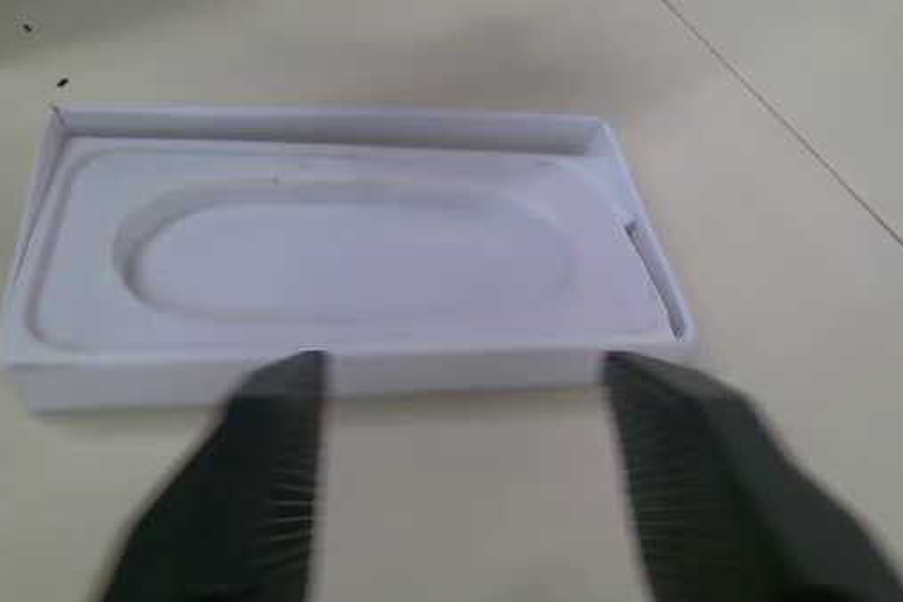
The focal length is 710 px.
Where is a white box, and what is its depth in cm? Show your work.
Location: (439, 248)
Edge pixels: (12, 260), (655, 233)
Apparent size = √((655 - 12)² + (260 - 233)²) = 644 px
True size ≈ 18.8 cm
Distance from the camera = focal length · true size / apparent size = 710 · 18.8 / 644 = 20.7 cm
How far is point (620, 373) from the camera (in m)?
0.10
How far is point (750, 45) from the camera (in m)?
0.32
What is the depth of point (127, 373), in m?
0.17
